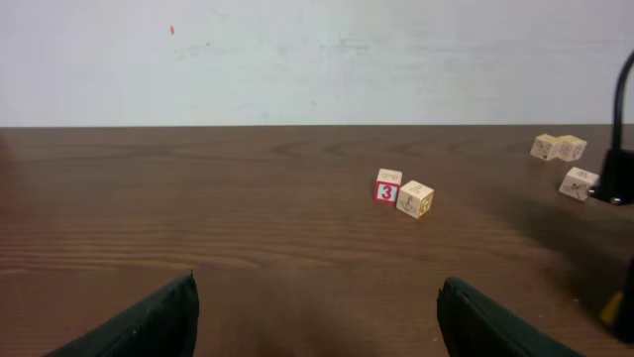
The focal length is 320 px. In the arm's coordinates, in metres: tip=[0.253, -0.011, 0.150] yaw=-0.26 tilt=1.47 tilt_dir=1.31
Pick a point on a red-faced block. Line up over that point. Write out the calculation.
Red-faced block: pixel (388, 178)
Where the gripper would land: below the image
Error right in the image: about 0.090 m
Error up in the image: about 0.277 m
Image right, in the arm's axes = (cos(yaw), sin(yaw)) = (cos(-0.26), sin(-0.26)) = (0.966, -0.257)
Image up, in the arm's axes = (-sin(yaw), cos(yaw)) = (0.257, 0.966)
Move = error right * image right + error up * image up = 0.090 * (0.966, -0.257) + 0.277 * (0.257, 0.966) = (0.158, 0.244) m
Goal = tip + move = (0.253, -0.011) + (0.158, 0.244) = (0.411, 0.233) m
Length of the move = sqrt(0.158^2 + 0.244^2) = 0.291 m
Lined up before the move (within 0.02 m)? 0.291 >= 0.02, so no
